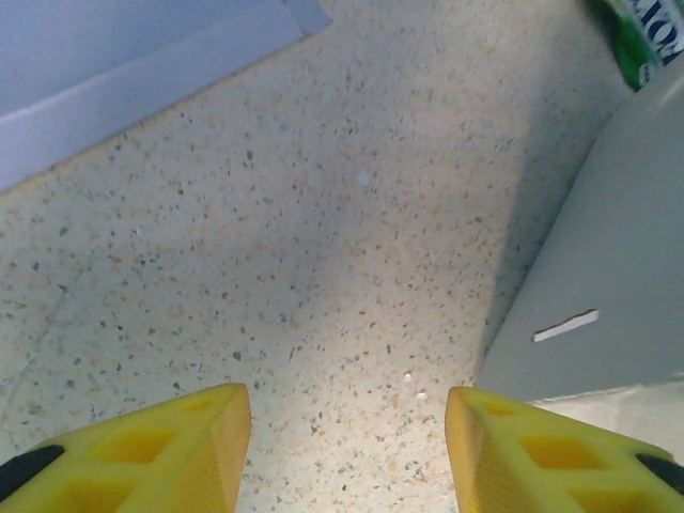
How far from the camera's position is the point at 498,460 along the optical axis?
6.3cm

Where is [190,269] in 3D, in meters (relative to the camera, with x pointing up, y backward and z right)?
(-0.007, -0.196, -0.071)

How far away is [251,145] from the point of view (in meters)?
0.225

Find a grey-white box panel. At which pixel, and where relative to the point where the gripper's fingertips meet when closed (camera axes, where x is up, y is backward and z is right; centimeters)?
(609, 289), offset (2.3, -4.2, 8.6)

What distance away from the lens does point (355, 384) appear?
19.7 cm

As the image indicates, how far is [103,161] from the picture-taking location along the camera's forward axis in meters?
0.202

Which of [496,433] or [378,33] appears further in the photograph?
[378,33]

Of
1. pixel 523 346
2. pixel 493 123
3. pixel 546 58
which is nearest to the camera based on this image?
pixel 523 346

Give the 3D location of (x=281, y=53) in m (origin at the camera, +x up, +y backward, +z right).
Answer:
(0.122, -0.251, -0.037)

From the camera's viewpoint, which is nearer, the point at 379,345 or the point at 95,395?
the point at 95,395

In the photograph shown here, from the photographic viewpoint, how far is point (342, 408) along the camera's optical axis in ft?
0.629

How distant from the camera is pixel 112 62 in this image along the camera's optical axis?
0.683 ft

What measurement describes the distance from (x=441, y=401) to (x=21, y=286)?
197mm

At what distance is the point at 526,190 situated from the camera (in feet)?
0.865

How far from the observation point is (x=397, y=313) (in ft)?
0.703

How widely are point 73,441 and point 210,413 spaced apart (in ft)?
0.070

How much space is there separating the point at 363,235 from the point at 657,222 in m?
0.128

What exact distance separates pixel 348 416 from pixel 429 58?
233 millimetres
